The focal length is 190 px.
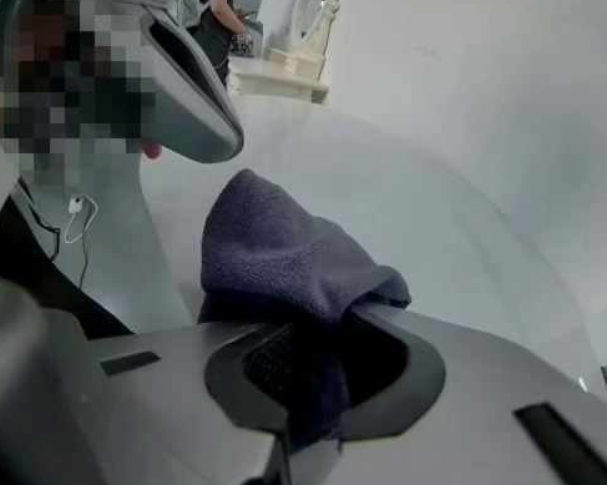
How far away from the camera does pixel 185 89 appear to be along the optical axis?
0.208 feet

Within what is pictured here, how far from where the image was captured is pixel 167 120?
63 mm

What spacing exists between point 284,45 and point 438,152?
4.552ft

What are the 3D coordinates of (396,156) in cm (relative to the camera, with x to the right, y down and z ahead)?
(19.5, -17.8, 33.6)

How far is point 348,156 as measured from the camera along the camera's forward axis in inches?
11.19

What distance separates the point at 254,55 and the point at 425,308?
1669 millimetres

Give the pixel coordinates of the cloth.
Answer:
(287, 248)

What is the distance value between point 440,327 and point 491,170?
0.483 metres

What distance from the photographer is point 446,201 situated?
0.264 m

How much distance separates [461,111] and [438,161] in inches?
5.91

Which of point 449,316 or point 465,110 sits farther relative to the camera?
point 465,110

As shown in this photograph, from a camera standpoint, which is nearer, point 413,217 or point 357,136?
point 413,217

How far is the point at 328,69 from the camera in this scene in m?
0.686

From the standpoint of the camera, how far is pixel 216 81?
0.088 meters

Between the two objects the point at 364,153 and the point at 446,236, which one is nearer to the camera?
the point at 446,236

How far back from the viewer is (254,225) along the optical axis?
0.310 ft

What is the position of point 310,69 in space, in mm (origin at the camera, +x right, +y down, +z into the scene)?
(8, -863, 708)

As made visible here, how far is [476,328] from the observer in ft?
0.440
